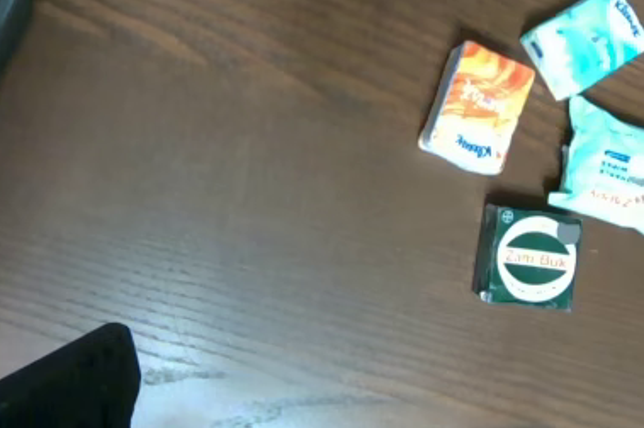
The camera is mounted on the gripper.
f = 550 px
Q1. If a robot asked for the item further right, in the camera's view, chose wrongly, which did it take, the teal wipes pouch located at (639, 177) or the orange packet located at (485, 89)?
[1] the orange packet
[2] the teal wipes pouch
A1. [1]

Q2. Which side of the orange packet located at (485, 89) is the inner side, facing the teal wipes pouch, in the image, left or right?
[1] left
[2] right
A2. [2]

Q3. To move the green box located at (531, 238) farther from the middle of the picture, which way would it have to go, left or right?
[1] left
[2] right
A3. [2]

